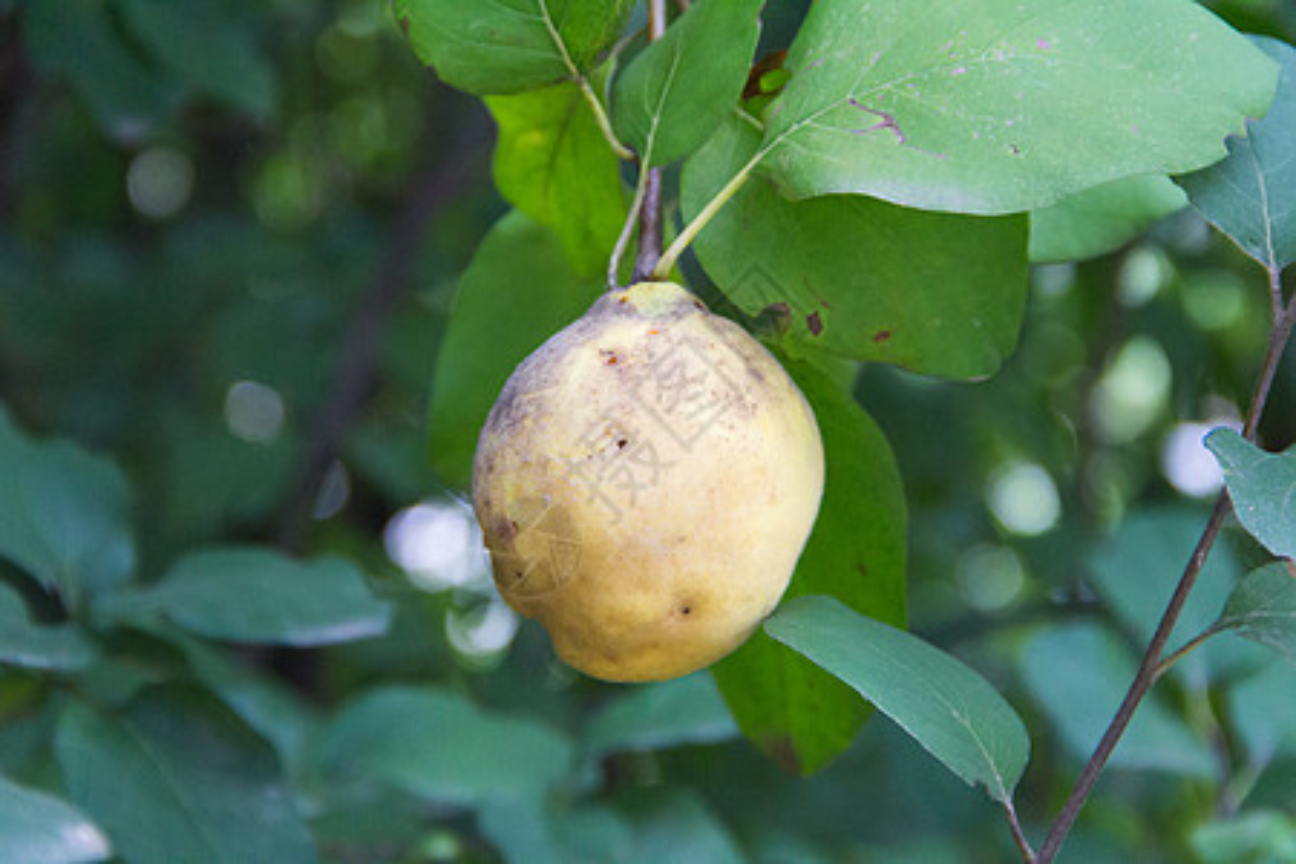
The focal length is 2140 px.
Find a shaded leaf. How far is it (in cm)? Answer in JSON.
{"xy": [836, 571], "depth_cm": 47.4}
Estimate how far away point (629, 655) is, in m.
0.405
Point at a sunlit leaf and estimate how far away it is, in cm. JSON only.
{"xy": [862, 269], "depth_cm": 45.1}
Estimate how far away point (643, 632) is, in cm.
40.1
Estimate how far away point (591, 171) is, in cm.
49.0
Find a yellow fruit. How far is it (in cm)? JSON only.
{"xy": [646, 485], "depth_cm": 39.3}
